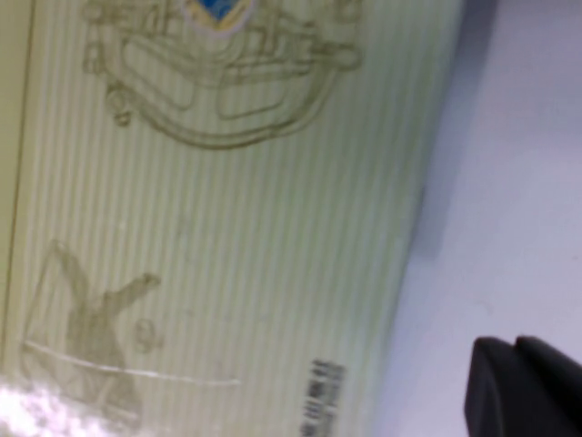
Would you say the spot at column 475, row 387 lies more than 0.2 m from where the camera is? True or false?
False
